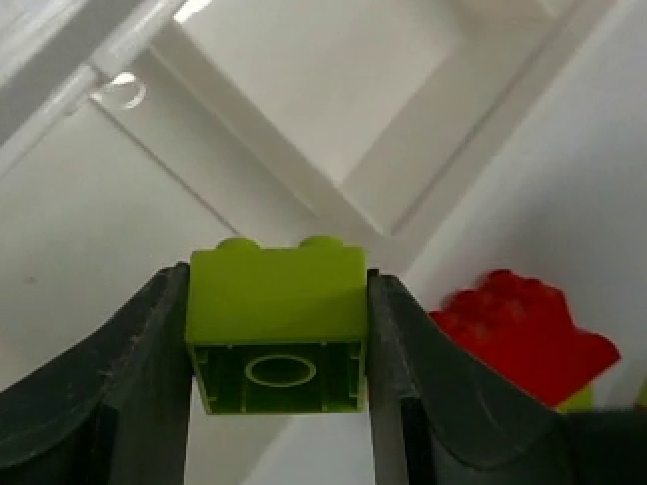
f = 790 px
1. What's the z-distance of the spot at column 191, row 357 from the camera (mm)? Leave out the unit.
134
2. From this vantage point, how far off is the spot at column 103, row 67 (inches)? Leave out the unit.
6.4
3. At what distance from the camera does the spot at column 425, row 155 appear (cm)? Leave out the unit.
23.1
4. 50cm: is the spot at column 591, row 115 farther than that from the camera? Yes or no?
No
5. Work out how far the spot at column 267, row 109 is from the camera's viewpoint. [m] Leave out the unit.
0.239
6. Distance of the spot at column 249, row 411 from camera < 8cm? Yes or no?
No
